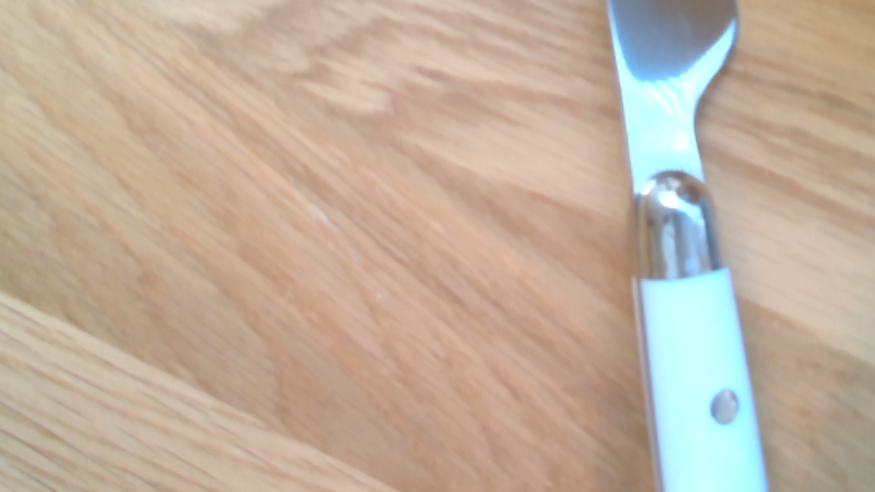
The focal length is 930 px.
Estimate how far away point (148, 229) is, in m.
0.130
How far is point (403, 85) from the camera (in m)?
0.124
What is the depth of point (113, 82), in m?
0.127
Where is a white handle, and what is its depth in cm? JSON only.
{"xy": [712, 469], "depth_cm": 11.1}
